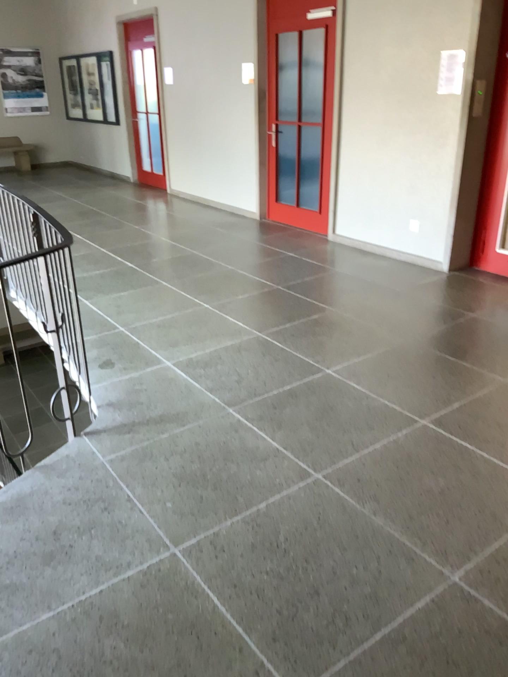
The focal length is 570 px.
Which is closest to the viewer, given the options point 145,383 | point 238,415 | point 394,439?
point 394,439

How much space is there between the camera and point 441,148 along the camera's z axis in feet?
15.3

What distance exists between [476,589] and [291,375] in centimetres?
160

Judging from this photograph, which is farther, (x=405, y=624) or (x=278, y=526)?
(x=278, y=526)

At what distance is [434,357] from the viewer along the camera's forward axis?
3432 millimetres

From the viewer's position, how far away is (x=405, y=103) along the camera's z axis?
4.92m

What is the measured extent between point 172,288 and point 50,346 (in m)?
2.22

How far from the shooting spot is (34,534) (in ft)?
6.93

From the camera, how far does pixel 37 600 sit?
1836 millimetres

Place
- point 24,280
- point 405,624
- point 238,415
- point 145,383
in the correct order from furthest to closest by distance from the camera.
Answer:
1. point 24,280
2. point 145,383
3. point 238,415
4. point 405,624

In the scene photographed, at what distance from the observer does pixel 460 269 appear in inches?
194

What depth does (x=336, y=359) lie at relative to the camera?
342 cm

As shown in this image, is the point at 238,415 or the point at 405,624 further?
the point at 238,415

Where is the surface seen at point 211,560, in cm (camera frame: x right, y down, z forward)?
(-14, 80, 199)

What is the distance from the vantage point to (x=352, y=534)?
2.10 m

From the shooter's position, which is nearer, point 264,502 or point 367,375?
point 264,502

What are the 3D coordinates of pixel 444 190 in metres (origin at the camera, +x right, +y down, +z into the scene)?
(1.59, -1.17, 4.72)

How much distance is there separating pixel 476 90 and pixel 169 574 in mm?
4179

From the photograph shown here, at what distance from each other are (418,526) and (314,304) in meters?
2.34

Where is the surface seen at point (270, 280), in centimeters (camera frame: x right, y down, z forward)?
(14, -43, 481)

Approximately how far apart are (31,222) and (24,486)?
195 cm

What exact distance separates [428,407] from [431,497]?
707 mm

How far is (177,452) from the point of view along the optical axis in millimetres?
2596
